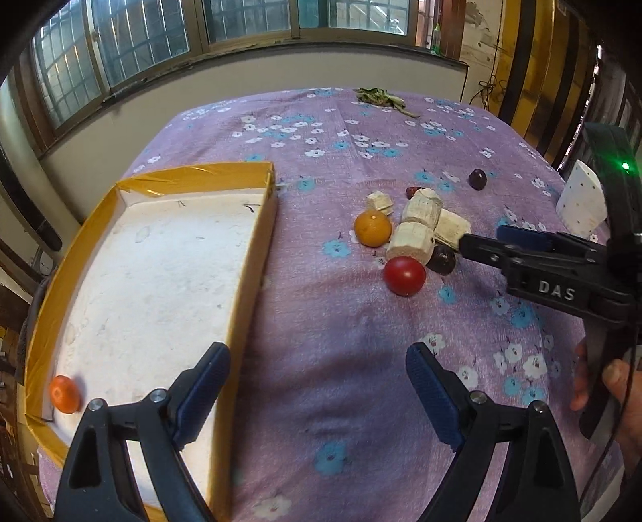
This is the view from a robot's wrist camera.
What is the Euclidean distance between the surface at (x=323, y=73) and the surface at (x=358, y=305)? A rough figure will do. Don't use digits.
One thousand one hundred ninety-six millimetres
Which is farther out, the surface at (x=233, y=266) or the surface at (x=406, y=465)?
The surface at (x=233, y=266)
Give me the range from the camera to the surface at (x=323, y=73). A rough figure will do. Don't use digits.
Eight hundred seventy-three millimetres
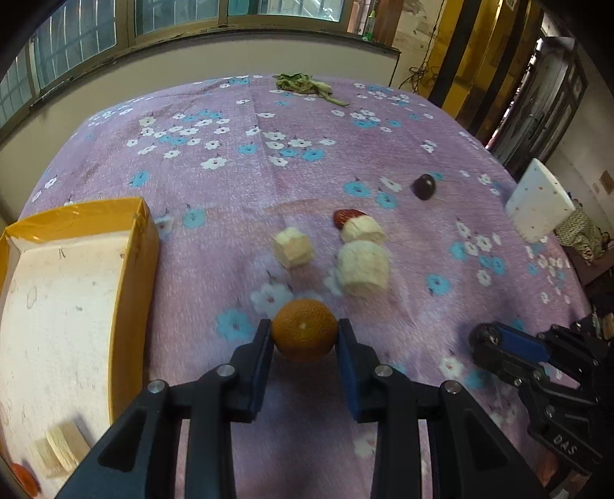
What is the Euclidean distance between the surface at (x=326, y=435) and the surface at (x=264, y=152)? A rough figure will do. Don't use digits.
Two hundred fifty-three millimetres
Which is farther out, the surface at (x=288, y=375) or the surface at (x=264, y=152)?
The surface at (x=264, y=152)
Give me the range from the camera to the surface at (x=246, y=162). A rough figure will do. Don't use digits.
Two hundred seventeen millimetres
